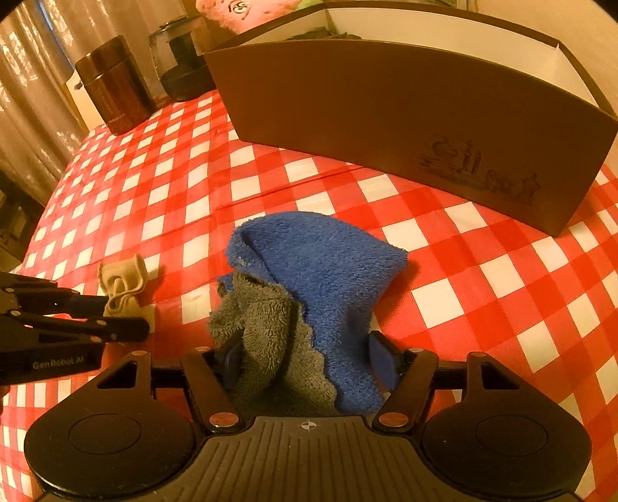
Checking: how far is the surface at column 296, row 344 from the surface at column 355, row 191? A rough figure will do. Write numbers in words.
One hundred forty-eight millimetres
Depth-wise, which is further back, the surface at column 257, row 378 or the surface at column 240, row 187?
The surface at column 240, row 187
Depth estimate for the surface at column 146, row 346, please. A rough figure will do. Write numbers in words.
One hundred ninety-five millimetres
